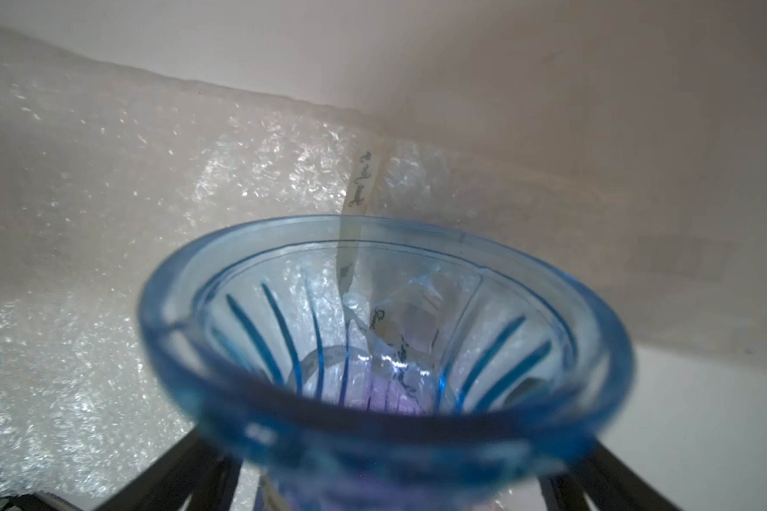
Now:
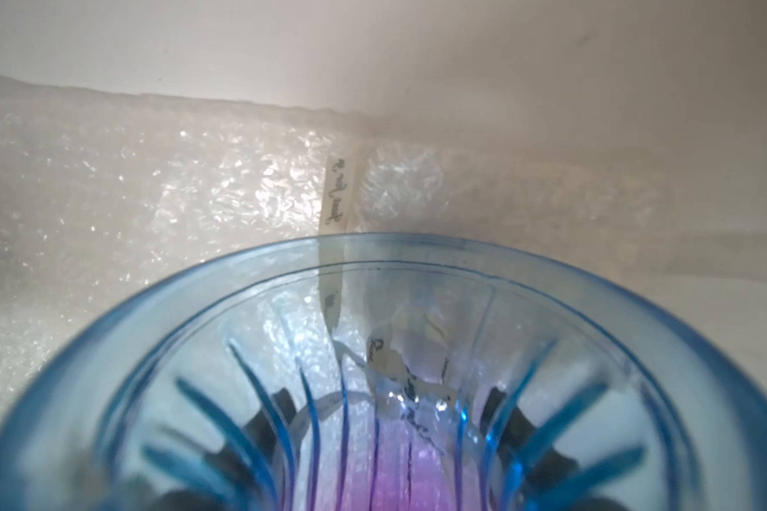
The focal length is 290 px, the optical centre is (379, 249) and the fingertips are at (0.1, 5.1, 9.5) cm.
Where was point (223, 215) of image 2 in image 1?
[260, 191]
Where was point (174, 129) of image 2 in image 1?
[222, 114]
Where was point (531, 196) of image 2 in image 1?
[520, 198]
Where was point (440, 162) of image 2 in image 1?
[449, 162]
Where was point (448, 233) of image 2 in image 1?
[450, 226]
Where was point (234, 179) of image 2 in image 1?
[271, 162]
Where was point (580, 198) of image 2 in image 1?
[559, 203]
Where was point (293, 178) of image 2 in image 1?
[322, 165]
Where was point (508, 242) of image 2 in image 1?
[500, 239]
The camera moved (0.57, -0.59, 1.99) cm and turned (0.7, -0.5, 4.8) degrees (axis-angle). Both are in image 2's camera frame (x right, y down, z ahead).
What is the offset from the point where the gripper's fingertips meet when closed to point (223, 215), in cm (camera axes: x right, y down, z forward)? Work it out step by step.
Match in image 1: (260, 191)
Lens distortion: small
Corrected for the turn = (260, 191) rotated by (-0.7, 0.5, -4.8) degrees = (259, 205)
Disparity in x = 259 - 223 = 36 px
Pixels from centre = 259 - 379 = -120 px
Depth = (focal length · move right - pixels from centre · move ahead) / disparity = (290 · 0.57 - (-120) · 1.99) / 36 = (165.3 - (-238.8)) / 36 = 404.1 / 36 = 11.2 cm
Right of the camera = (x - centre x) · depth / focal length = (223 - 379) · 11.2 / 290 = -6.0 cm
Down from the camera = (y - centre y) · depth / focal length = (215 - 249) · 11.2 / 290 = -1.3 cm
From the fingertips = (right, down, depth) - fingertips = (-6.0, -1.3, 11.2) - (0.1, 5.1, 9.5) = (-6.1, -6.4, 1.7) cm
If I closed now, would that point be between the fingertips? no
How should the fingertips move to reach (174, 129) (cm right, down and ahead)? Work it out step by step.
Match in image 1: (222, 114)
Lens distortion: small
Corrected for the turn = (222, 114) rotated by (-0.7, 0.5, -4.8) degrees = (216, 132)
Disparity in x = 216 - 174 = 42 px
Pixels from centre = 216 - 379 = -163 px
Depth = (focal length · move right - pixels from centre · move ahead) / disparity = (290 · 0.57 - (-163) · 1.99) / 42 = (165.3 - (-324.37)) / 42 = 489.67 / 42 = 11.7 cm
Right of the camera ≈ -8.4 cm
Down from the camera ≈ -4.5 cm
From the fingertips = (right, down, depth) - fingertips = (-8.4, -4.5, 11.7) - (0.1, 5.1, 9.5) = (-8.5, -9.6, 2.2) cm
If I closed now, would that point be between the fingertips? no
